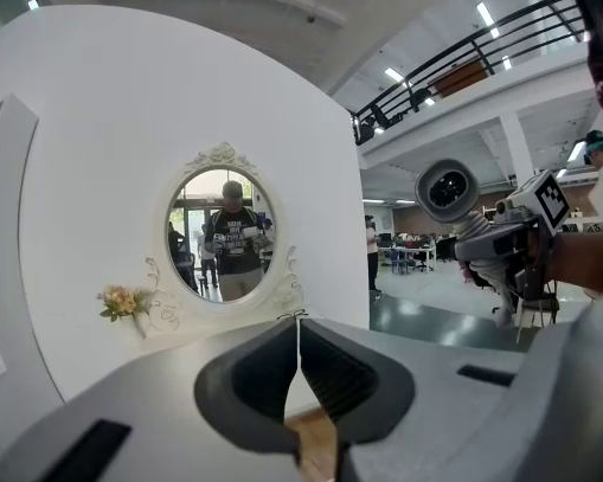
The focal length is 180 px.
[INFO] relative depth point x=450, y=287 wrt point x=244, y=293: 274.7 cm
[INFO] relative depth point x=399, y=219 wrt point x=245, y=223: 530.2 cm
[INFO] relative depth point x=369, y=135 wrt point x=269, y=148: 263.7 cm
